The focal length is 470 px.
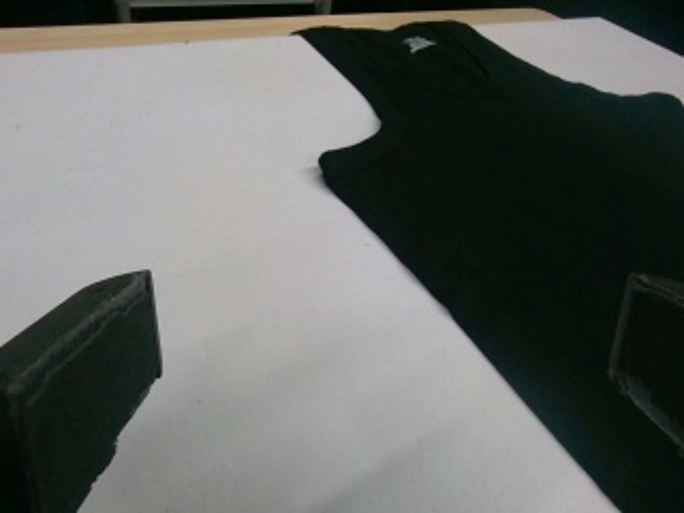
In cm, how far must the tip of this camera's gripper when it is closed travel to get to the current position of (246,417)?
8.6

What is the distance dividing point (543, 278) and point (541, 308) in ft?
0.076

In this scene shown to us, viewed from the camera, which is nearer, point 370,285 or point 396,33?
point 370,285

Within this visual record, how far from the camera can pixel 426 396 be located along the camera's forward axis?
186mm

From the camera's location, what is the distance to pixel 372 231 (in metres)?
0.250

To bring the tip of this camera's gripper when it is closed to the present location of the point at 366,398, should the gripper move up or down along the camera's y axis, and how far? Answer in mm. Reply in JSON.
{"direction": "down", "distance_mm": 48}

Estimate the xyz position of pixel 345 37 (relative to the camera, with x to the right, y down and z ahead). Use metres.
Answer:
(0.003, -0.204, 0.430)

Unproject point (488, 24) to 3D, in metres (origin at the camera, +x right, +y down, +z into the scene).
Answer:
(0.176, -0.279, 0.554)

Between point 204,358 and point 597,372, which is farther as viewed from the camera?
point 597,372

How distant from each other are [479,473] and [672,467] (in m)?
0.082

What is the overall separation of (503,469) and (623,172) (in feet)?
0.894

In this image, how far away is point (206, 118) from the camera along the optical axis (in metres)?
0.299

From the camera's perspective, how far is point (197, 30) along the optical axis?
44.1 centimetres

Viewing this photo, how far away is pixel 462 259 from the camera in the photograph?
0.245 m

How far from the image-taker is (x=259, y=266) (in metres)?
0.219

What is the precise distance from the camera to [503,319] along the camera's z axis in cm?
21.9

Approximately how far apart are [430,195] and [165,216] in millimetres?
150

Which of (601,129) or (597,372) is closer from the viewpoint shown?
(597,372)

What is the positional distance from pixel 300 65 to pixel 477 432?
31.3cm

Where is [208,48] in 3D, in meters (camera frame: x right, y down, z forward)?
(-0.107, -0.167, 0.371)

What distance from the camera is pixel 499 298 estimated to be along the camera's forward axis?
0.750ft

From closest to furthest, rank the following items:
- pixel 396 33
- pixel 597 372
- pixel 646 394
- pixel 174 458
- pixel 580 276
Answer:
pixel 646 394
pixel 174 458
pixel 597 372
pixel 580 276
pixel 396 33

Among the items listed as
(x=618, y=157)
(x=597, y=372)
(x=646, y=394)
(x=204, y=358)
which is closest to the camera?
(x=646, y=394)

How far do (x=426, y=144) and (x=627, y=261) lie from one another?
14.5 centimetres

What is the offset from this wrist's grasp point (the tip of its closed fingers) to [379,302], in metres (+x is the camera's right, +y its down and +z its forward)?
(0.007, 0.014, 0.103)

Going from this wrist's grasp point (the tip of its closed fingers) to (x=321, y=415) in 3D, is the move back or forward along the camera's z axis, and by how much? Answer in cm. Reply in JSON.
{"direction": "forward", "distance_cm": 5.9}

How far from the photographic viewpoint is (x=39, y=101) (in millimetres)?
279
